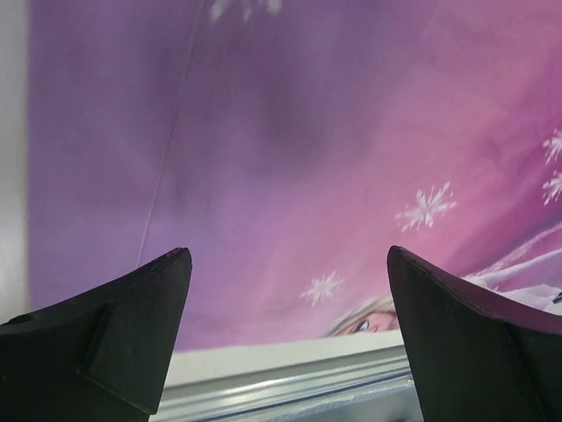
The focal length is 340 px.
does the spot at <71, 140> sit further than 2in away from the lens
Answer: yes
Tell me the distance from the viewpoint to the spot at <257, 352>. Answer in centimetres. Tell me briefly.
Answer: The camera is separated from the spot at <257, 352> by 30.4cm.
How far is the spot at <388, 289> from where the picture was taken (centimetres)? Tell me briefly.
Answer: The distance from the camera to the spot at <388, 289> is 29.2cm.
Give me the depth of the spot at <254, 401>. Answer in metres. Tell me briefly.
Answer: In this image, the depth of the spot at <254, 401> is roughly 0.381m.
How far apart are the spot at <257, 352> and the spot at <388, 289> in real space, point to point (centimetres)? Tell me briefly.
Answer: As the crow flies, the spot at <257, 352> to the spot at <388, 289> is 12.8cm.
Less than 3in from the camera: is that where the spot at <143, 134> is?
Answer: no
